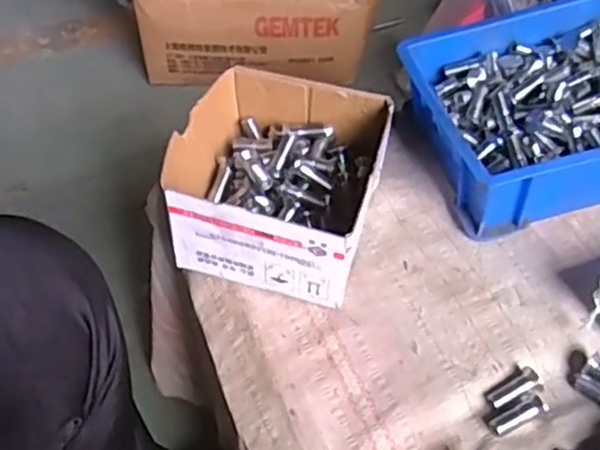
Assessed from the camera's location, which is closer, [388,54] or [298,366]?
[298,366]

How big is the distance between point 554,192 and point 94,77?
912mm

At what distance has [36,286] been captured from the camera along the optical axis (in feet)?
1.266

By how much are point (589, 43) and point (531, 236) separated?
0.189 meters

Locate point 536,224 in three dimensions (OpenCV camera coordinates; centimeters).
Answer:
(18.6, -0.1, 54.6)

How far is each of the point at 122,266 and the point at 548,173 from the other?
606 mm

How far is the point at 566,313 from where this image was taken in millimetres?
496

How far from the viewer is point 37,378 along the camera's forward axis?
0.375 metres

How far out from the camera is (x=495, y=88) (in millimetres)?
583

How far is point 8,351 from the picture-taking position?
36.8cm

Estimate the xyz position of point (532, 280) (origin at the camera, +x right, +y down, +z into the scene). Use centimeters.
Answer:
(17.3, 4.1, 51.5)

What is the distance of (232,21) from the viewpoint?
1.066 m

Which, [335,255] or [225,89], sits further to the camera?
[225,89]

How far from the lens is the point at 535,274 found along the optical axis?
52.0cm

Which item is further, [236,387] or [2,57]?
[2,57]

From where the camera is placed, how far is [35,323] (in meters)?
0.380

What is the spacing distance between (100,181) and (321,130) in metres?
0.549

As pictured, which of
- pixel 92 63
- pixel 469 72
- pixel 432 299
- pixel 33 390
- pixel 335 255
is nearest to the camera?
pixel 33 390

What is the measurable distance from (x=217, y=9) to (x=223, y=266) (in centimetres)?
65.8

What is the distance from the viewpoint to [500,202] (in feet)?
1.688

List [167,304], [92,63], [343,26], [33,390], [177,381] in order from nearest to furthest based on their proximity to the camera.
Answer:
[33,390], [167,304], [177,381], [343,26], [92,63]

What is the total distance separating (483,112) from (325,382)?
0.267 m

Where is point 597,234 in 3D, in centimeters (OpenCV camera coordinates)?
(23.4, 0.7, 54.4)
